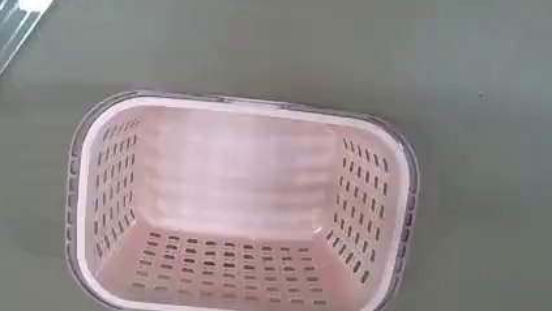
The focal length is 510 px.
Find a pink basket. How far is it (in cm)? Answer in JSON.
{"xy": [242, 207], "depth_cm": 61.3}
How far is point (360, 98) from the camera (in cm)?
59.3
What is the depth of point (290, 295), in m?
0.50
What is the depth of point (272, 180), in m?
0.61
